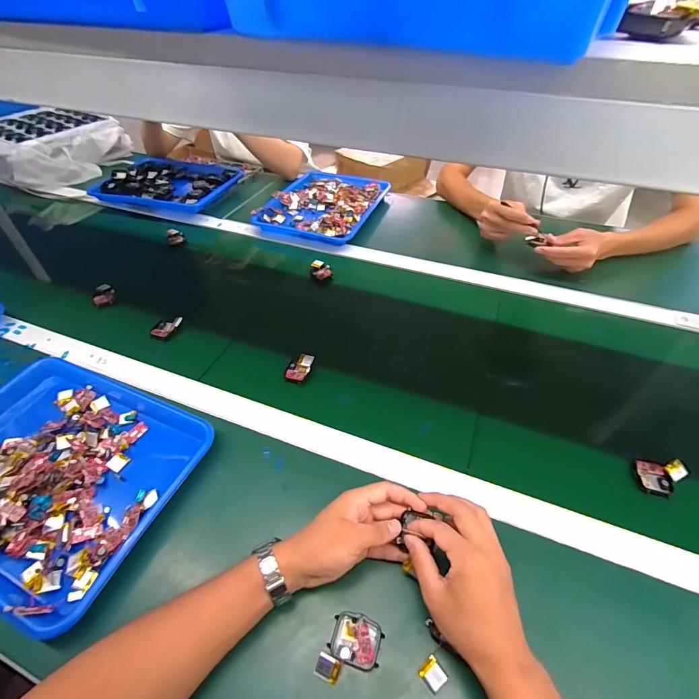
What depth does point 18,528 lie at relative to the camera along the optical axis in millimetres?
418

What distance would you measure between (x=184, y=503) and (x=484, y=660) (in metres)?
0.332

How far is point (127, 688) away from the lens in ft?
0.964

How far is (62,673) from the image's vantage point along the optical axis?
0.987 ft

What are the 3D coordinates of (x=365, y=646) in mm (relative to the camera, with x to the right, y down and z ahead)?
(15, 273, 350)

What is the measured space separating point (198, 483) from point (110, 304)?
0.431 metres

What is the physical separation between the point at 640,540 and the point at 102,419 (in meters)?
0.686

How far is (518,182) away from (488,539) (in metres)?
0.882

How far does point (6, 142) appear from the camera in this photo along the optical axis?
0.914m

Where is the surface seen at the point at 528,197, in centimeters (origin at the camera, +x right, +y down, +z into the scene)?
(43.0, -36.4, 91.3)

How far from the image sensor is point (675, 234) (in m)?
0.750

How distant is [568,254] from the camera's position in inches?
27.45

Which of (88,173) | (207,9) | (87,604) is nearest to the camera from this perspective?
(207,9)

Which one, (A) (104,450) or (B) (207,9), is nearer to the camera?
(B) (207,9)

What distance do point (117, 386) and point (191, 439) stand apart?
6.60 inches

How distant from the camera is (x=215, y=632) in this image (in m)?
0.326

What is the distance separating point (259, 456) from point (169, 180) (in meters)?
0.839

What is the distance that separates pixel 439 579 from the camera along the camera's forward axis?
1.099ft

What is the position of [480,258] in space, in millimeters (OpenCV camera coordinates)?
(285, -199, 829)

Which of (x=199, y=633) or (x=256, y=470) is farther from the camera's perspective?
(x=256, y=470)

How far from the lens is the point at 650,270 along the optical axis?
859 millimetres

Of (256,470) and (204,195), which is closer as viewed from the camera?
(256,470)

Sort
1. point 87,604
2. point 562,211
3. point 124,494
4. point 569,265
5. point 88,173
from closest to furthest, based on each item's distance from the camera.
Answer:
point 87,604
point 124,494
point 569,265
point 562,211
point 88,173
